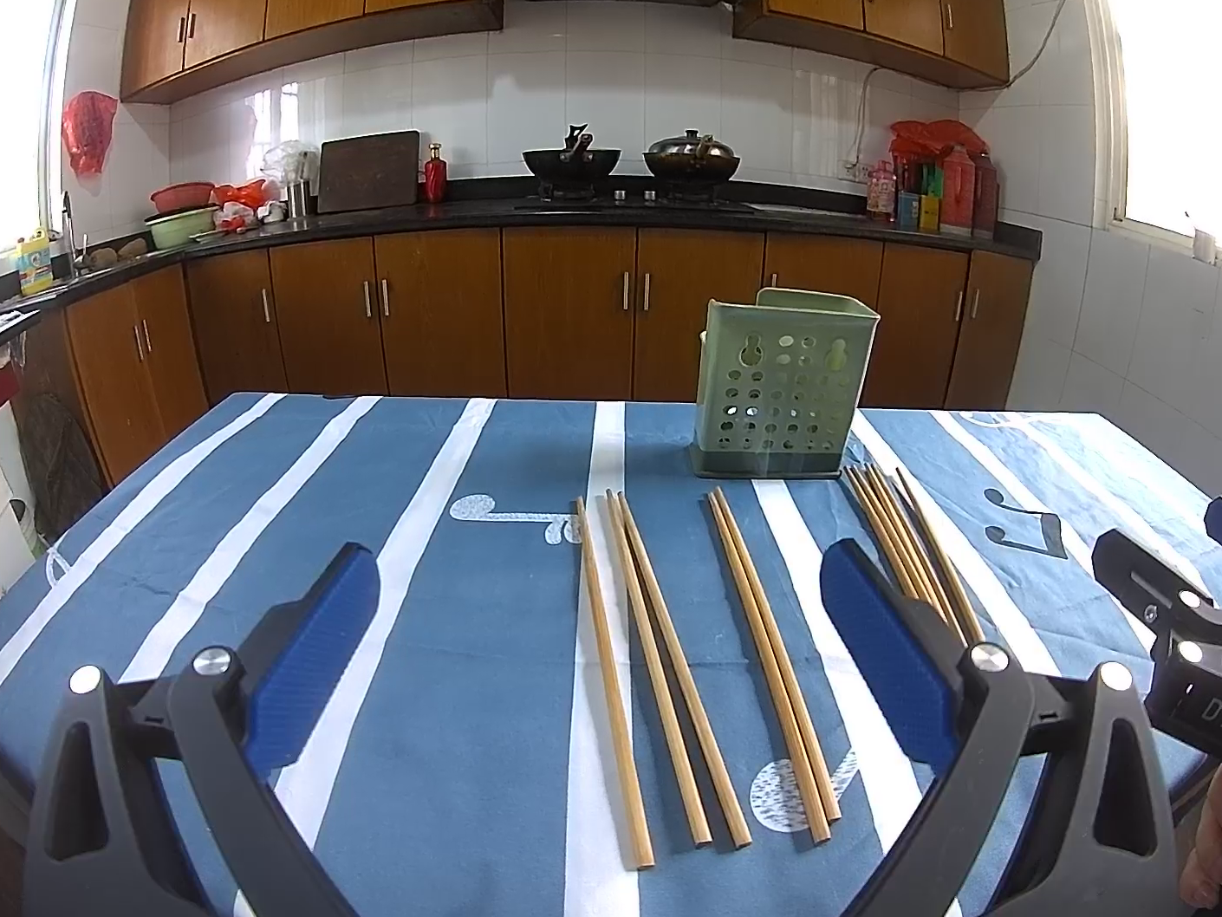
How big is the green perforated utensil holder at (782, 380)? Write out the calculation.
Real size ≈ 15.8 cm
Opposite edges: (776, 478), (794, 289)
Size in the image = sqrt((794 - 776)^2 + (478 - 289)^2) = 190 px
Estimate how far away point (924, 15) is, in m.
1.307
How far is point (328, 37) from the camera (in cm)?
141.4
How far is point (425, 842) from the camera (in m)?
0.151
